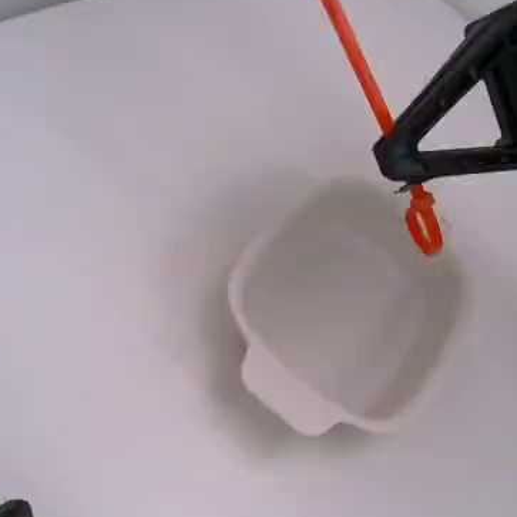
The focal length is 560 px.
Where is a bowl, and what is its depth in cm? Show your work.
Position in the image: (338, 322)
Opposite edges: (264, 232), (420, 400)
Size in the image = √((420 − 264)² + (400 − 232)²) = 229 px
Physical size ≈ 14.5 cm
Depth = focal length × physical size ÷ size in the image = 560 × 14.5 ÷ 229 = 35.5 cm
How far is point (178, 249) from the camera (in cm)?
36.4
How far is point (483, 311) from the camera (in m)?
0.47
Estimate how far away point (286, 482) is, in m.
0.32
